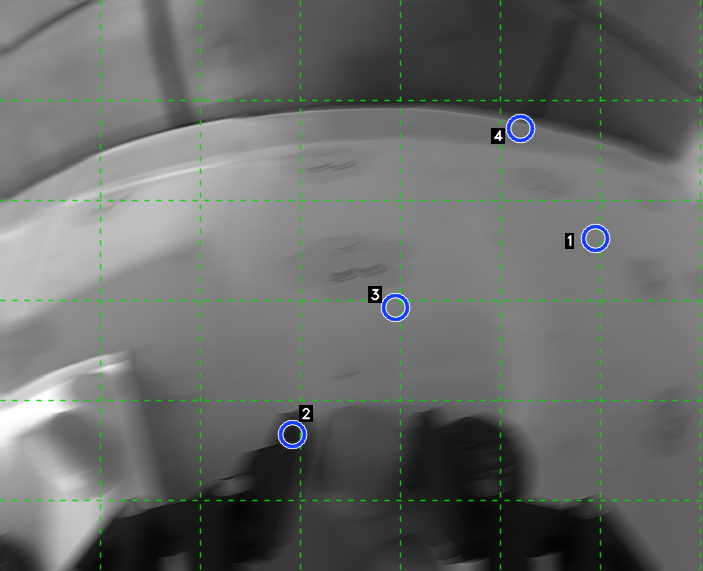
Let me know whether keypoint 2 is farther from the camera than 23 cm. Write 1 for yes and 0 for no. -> 0
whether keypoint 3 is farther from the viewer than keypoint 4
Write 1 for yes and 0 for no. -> 0
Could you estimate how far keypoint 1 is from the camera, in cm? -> 21.7
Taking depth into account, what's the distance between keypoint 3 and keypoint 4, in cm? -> 27.0
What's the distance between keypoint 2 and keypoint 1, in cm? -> 25.5
